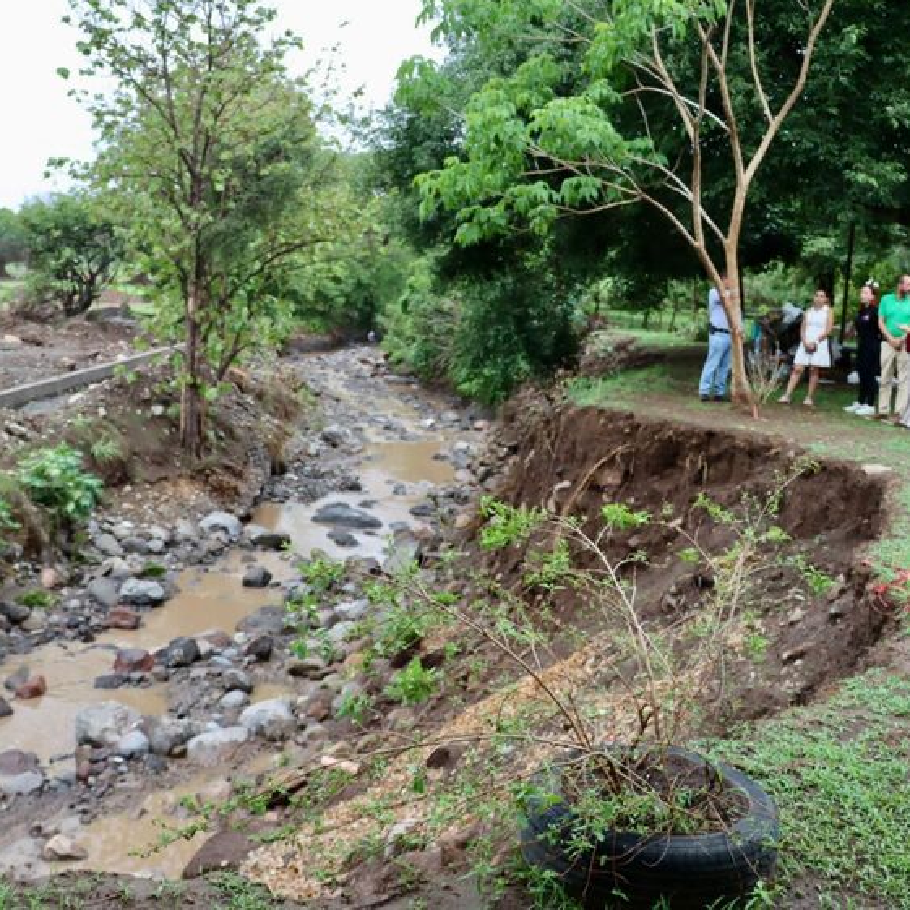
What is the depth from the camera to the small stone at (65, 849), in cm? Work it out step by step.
Edges: (43, 847), (86, 847)
Actual size parallel to the image plane ~ 26.6 cm
Size in the image = 86 - 43 = 43 px
Focal length ~ 1040 px
Distance = focal length * actual size / size in the image = 1040 * 26.6 / 43 = 643.3 cm
